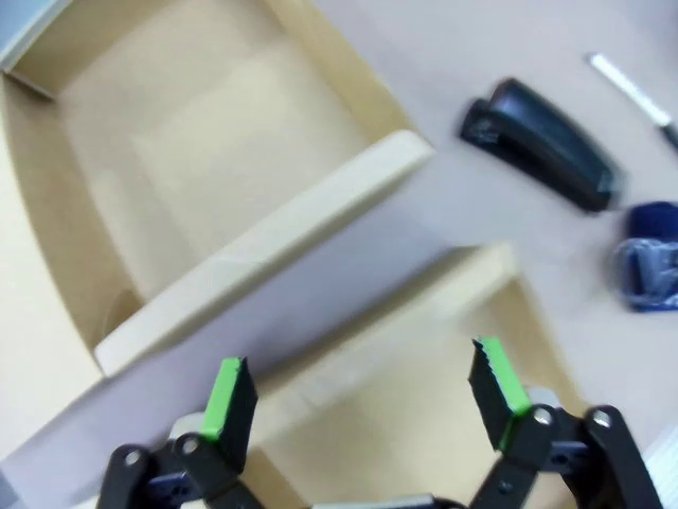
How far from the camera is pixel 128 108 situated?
251mm

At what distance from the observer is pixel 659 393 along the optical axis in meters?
0.26

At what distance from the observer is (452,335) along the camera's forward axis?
251mm

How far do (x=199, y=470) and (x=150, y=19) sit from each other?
1.074 feet

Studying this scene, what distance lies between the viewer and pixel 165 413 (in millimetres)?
252

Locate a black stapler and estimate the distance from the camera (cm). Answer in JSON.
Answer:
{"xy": [540, 143], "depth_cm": 21.0}

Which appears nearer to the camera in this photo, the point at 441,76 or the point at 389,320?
the point at 389,320

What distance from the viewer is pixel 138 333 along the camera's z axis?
0.555 feet

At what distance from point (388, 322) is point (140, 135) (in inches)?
8.80

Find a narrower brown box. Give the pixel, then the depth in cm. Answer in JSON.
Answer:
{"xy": [202, 159], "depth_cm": 25.0}

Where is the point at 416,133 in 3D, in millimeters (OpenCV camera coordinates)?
(38, -62, 179)

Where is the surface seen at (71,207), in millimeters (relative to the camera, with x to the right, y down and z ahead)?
(-187, -37, 221)

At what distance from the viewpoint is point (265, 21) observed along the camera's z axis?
0.25m

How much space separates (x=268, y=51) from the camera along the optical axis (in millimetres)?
253

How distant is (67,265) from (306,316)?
15.8 cm

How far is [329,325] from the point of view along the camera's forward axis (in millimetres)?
253

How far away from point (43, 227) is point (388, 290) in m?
0.22

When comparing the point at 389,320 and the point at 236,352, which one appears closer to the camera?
the point at 389,320
